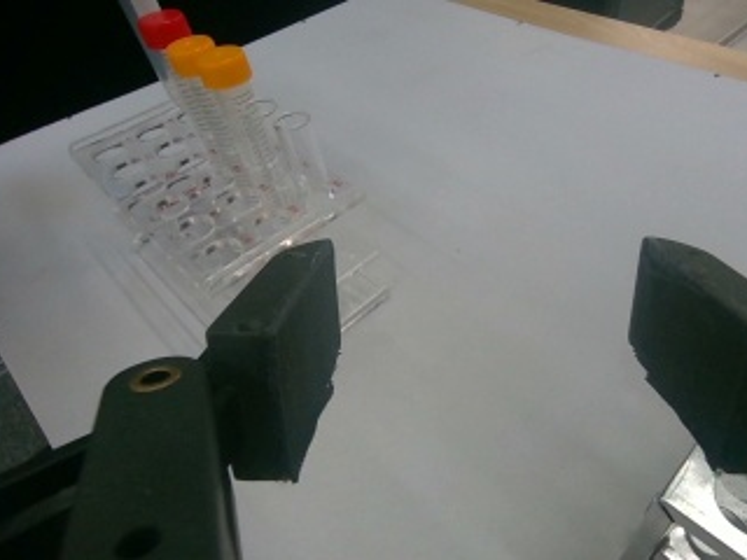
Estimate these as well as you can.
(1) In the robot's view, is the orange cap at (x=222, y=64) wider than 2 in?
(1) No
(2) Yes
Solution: (1) No
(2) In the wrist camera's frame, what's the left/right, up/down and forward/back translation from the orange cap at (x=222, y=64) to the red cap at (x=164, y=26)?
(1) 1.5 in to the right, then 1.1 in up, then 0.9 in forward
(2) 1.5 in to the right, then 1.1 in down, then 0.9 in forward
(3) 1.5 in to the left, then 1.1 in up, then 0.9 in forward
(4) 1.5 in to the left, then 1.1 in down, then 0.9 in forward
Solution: (3) 1.5 in to the left, then 1.1 in up, then 0.9 in forward
